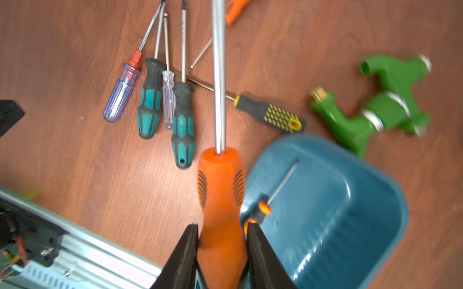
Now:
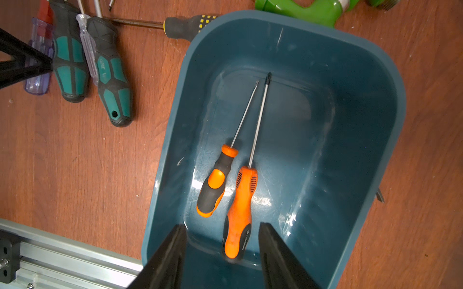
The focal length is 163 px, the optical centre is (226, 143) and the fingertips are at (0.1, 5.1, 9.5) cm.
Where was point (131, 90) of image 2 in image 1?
[195, 141]
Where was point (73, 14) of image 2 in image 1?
[161, 70]
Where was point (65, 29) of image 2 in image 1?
[154, 82]
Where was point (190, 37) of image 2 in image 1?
[256, 117]
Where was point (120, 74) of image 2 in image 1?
[192, 129]
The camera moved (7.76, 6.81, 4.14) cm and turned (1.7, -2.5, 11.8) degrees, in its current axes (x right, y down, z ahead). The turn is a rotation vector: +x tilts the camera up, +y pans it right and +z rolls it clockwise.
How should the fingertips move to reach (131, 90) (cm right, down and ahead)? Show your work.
In image 1: (195, 141)
Lens distortion: small
Without the rotation = (195, 141) rotated by (-1.7, 2.5, -11.8) degrees = (203, 151)
Parallax in x = 203 - 131 = 72 px
Pixels from centre = 203 - 226 = -23 px
Depth = (focal length × move right - pixels from centre × move ahead) / parallax = (163 × 7.76 - (-23) × 4.14) / 72 = (1264.88 - (-95.22)) / 72 = 1360.1 / 72 = 18.9 cm
Right of the camera ≈ -11.0 cm
Down from the camera ≈ -5.7 cm
From the fingertips = (right, down, depth) - fingertips = (-11.0, -5.7, 18.9) - (0.1, 5.1, 9.5) = (-11.1, -10.8, 9.4) cm
Between the fingers? no
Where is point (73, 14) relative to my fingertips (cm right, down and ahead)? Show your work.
In image 1: (161, 70)
Lens distortion: small
Without the rotation = (161, 70) rotated by (-1.7, 2.5, -11.8) degrees = (157, 91)
Parallax in x = 157 - 73 = 84 px
Pixels from centre = 157 - 226 = -69 px
Depth = (focal length × move right - pixels from centre × move ahead) / parallax = (163 × 7.76 - (-69) × 4.14) / 84 = (1264.88 - (-285.66)) / 84 = 1550.54 / 84 = 18.5 cm
Right of the camera ≈ -17.4 cm
Down from the camera ≈ -13.7 cm
From the fingertips = (right, down, depth) - fingertips = (-17.4, -13.7, 18.5) - (0.1, 5.1, 9.5) = (-17.5, -18.8, 9.0) cm
Between the fingers? no
